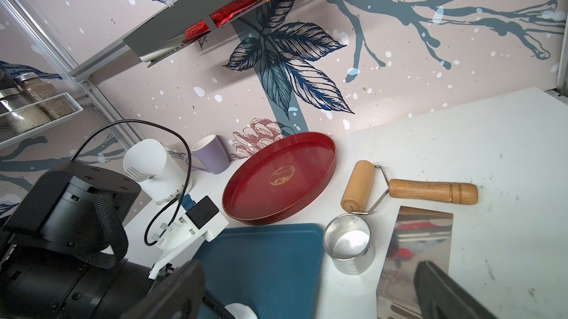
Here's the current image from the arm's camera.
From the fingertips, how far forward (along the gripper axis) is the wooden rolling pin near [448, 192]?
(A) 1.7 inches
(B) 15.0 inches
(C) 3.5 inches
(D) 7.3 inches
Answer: (D) 7.3 inches
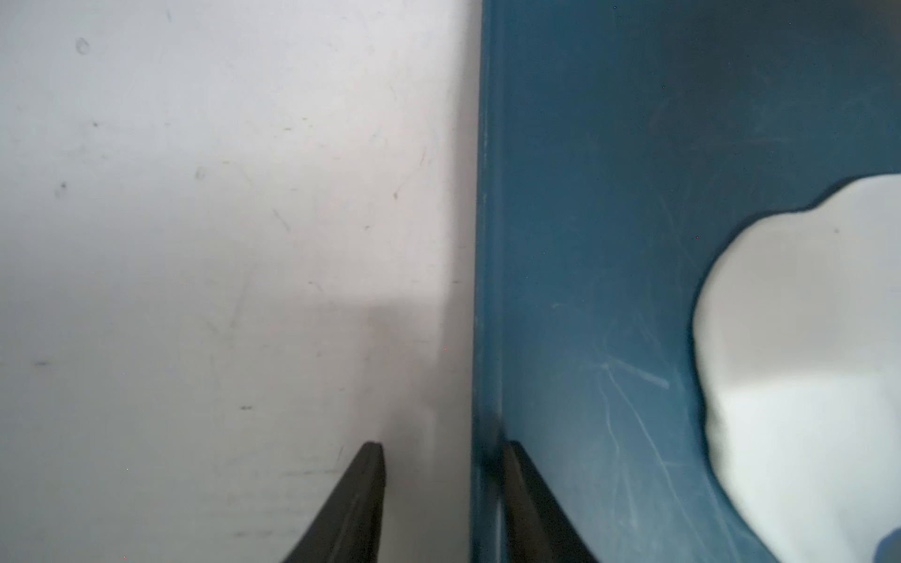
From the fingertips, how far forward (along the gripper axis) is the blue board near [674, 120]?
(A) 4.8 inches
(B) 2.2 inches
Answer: (B) 2.2 inches
